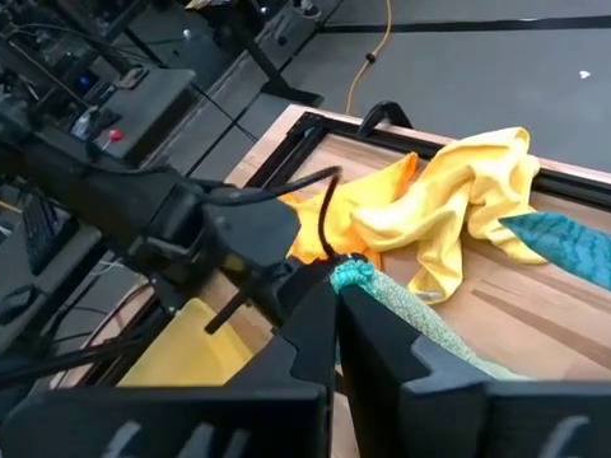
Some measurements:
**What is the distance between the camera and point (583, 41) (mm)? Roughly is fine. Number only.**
1711

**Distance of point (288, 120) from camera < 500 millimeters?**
no

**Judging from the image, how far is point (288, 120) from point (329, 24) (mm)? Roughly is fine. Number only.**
2758

